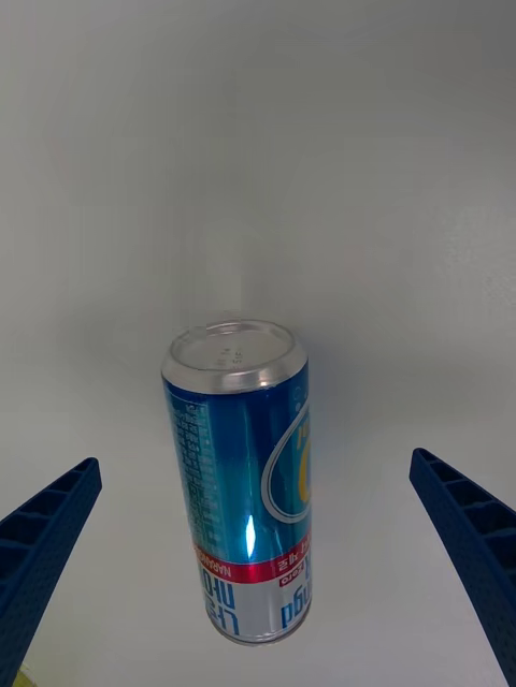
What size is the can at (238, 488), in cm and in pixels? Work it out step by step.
True size: about 13.9 cm
Endpoints: (234, 322), (242, 642)
Size in pixels = sqrt((242 - 234)^2 + (642 - 322)^2) = 320 px
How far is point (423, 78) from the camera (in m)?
0.12
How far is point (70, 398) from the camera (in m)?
0.22
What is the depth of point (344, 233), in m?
0.15
